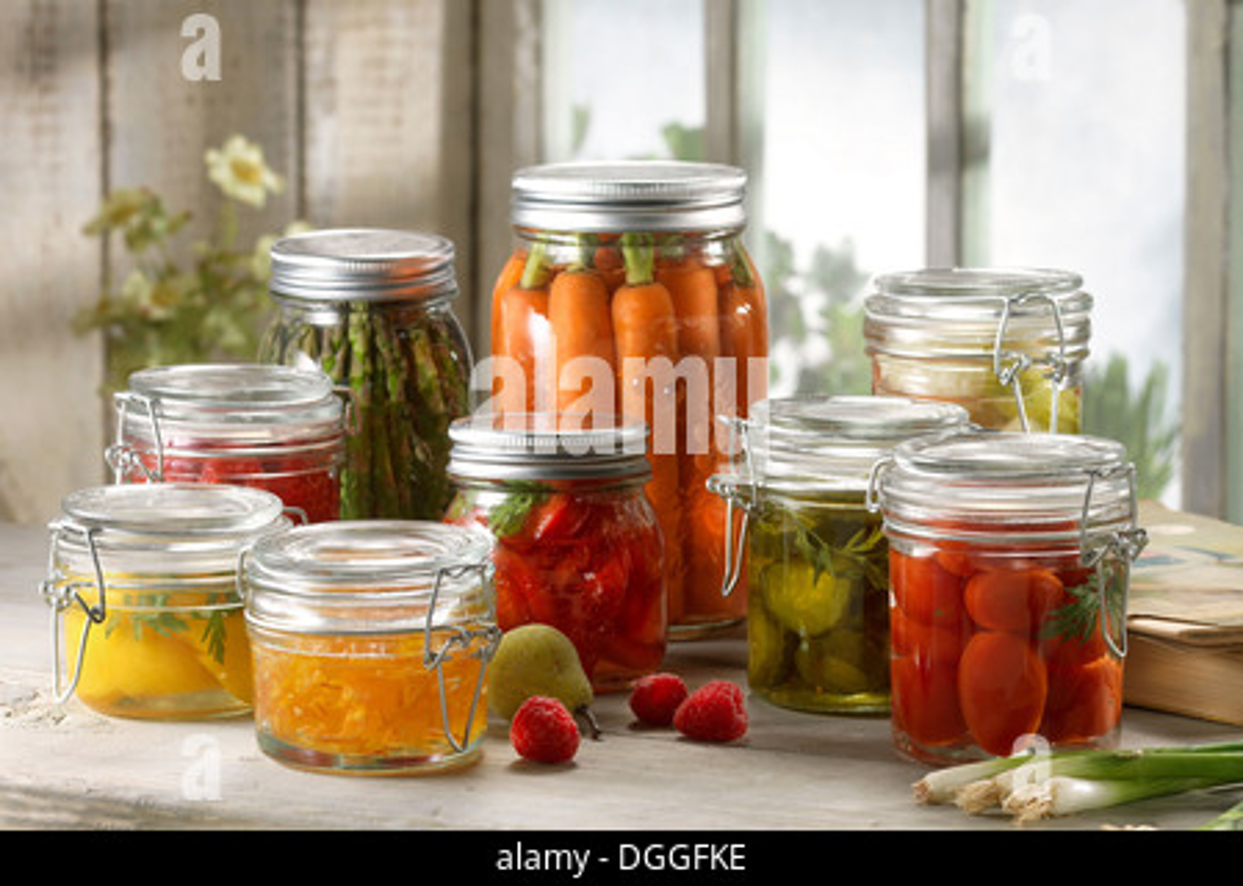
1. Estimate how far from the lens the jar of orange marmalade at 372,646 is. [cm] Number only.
99.9
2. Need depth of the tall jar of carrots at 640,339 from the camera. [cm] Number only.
114.1
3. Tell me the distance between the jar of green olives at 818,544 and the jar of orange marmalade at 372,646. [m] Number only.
0.170
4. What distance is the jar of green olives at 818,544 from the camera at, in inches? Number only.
42.0
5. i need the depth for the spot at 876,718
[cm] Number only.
107.8
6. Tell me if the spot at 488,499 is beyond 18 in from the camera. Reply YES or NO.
YES
